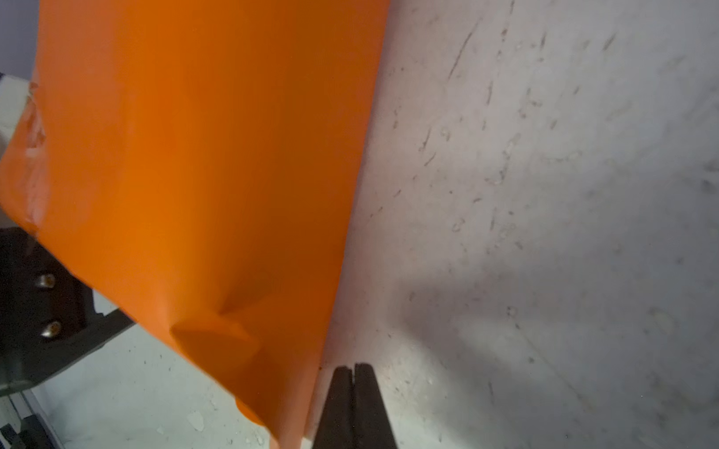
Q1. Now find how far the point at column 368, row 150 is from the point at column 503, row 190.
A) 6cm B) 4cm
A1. A

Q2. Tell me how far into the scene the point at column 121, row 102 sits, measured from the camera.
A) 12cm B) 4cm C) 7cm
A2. C

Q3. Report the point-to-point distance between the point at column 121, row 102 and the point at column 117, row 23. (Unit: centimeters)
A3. 2cm.

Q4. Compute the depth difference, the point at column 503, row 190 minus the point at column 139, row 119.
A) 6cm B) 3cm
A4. B

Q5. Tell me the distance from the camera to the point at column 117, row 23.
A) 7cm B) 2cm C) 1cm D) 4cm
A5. A

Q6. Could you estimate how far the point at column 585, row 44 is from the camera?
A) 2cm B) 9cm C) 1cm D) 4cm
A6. B

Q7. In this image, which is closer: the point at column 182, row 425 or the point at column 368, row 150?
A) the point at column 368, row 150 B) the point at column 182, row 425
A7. A

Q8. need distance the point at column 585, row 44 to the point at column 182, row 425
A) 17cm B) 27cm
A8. B

